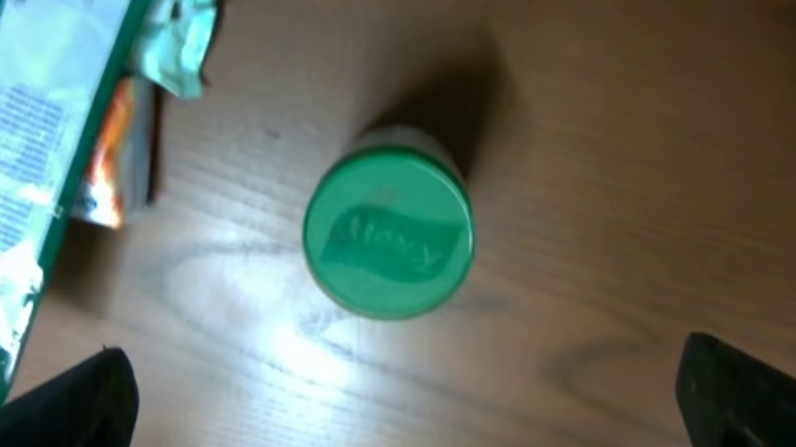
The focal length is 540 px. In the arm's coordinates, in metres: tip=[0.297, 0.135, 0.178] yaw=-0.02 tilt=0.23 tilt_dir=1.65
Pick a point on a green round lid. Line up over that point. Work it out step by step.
Green round lid: pixel (390, 212)
Spot straight below the gripper: (402, 233)
Gap right in the image: about -0.005 m
Gap up in the image: about 0.007 m
Image right, in the arm's axes = (cos(yaw), sin(yaw)) = (cos(-0.02), sin(-0.02)) = (1.000, -0.020)
Image up, in the arm's axes = (-sin(yaw), cos(yaw)) = (0.020, 1.000)
Move = gap right * image right + gap up * image up = -0.005 * (1.000, -0.020) + 0.007 * (0.020, 1.000) = (-0.005, 0.007) m
New position = tip + move = (0.297, 0.135) + (-0.005, 0.007) = (0.292, 0.142) m
Distance to move = sqrt((-0.005)^2 + 0.007^2) = 0.009 m
Lined up to begin with (within 0.02 m)? 0.009 < 0.02, so yes
